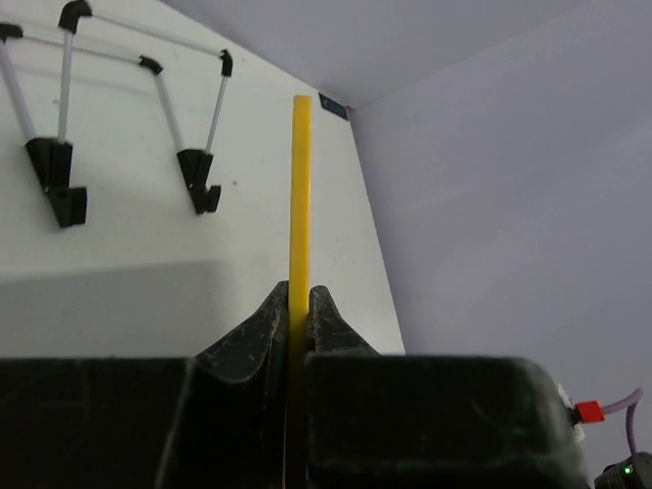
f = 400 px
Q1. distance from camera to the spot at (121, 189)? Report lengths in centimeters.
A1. 36.7 cm.

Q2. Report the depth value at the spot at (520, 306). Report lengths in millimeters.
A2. The spot at (520, 306) sits about 729 mm away.

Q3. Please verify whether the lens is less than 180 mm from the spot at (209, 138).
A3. No

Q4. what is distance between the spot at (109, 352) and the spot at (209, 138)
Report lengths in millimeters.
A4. Just about 229 mm.

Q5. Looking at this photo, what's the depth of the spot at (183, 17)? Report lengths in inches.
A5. Estimated at 19.4 in.

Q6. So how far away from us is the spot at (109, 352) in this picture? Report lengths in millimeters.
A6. Around 325 mm.

